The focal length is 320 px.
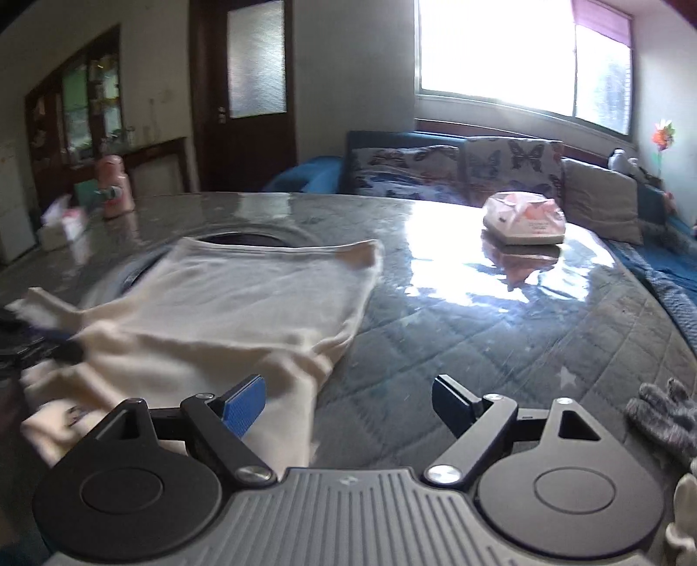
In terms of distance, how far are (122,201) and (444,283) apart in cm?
75.2

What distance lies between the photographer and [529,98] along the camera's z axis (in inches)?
79.76

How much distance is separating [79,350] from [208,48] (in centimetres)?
271.8

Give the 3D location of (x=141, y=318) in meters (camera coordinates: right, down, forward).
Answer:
(-0.213, 0.019, 0.285)

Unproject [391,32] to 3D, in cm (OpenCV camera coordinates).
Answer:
(27.3, -167.9, 150.1)

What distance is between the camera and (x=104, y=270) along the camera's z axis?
38.7cm

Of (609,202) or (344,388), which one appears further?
(609,202)

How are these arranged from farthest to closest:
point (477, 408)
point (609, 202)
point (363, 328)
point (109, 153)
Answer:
1. point (109, 153)
2. point (609, 202)
3. point (363, 328)
4. point (477, 408)

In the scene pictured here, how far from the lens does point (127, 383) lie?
194 mm

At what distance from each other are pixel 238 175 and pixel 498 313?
251.3 centimetres

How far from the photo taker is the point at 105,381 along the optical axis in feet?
0.629

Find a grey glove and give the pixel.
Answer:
(667, 414)

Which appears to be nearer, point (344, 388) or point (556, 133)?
point (344, 388)

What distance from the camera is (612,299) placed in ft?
1.007

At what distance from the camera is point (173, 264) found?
1.247 ft

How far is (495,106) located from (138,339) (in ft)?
9.057

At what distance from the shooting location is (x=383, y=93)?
173.3cm

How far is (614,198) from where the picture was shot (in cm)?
140.3
